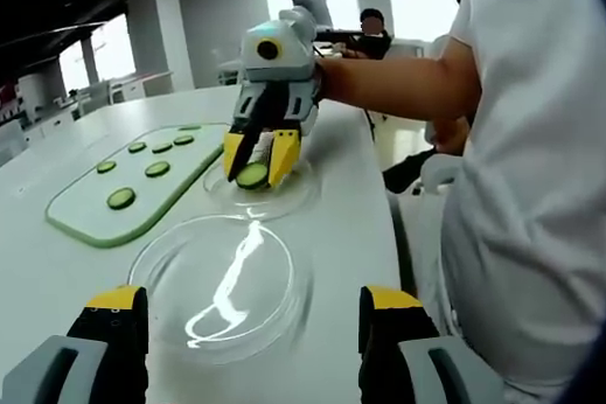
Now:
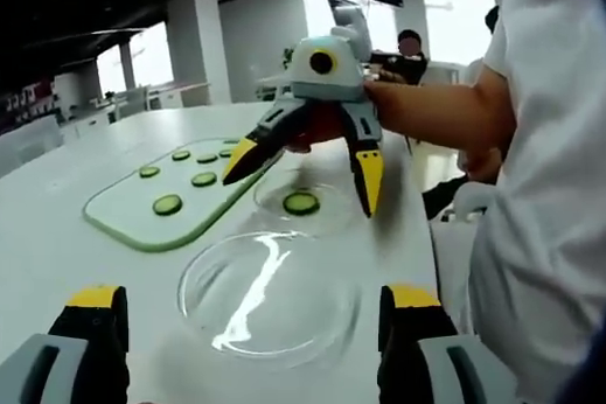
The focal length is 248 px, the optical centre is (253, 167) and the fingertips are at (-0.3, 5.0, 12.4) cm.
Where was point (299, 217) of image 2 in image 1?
[251, 200]
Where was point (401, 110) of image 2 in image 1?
[358, 85]
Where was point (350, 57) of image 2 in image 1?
[296, 41]
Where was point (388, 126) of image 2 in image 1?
[345, 101]
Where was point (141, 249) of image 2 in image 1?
[96, 245]
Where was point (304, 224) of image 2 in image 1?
[256, 206]
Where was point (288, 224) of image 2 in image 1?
[240, 208]
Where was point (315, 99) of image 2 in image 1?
[271, 81]
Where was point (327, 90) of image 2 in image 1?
[278, 72]
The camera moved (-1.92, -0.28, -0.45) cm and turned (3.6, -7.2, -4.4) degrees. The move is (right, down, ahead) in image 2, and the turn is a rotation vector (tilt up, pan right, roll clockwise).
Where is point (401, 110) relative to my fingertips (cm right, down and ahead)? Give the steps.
Same point in image 1: (358, 85)
Lens distortion: too large to triangulate
Depth: about 26.7 cm
Right of the camera: about 18.7 cm
Down from the camera: about -7.3 cm
Offset = (right, down, depth) - fingertips = (18.7, -7.3, 26.7) - (-0.3, 5.0, 12.4) = (19.0, -12.3, 14.3) cm
Is that point where the fingertips would close? no
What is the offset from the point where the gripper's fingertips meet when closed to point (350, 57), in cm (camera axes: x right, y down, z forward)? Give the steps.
Same point in image 1: (296, 41)
Lens distortion: too large to triangulate
Depth: about 19.7 cm
Right of the camera: about 8.9 cm
Down from the camera: about -10.0 cm
Offset = (right, down, depth) - fingertips = (8.9, -10.0, 19.7) - (-0.3, 5.0, 12.4) = (9.2, -15.0, 7.3) cm
Is that point where the fingertips would close? no
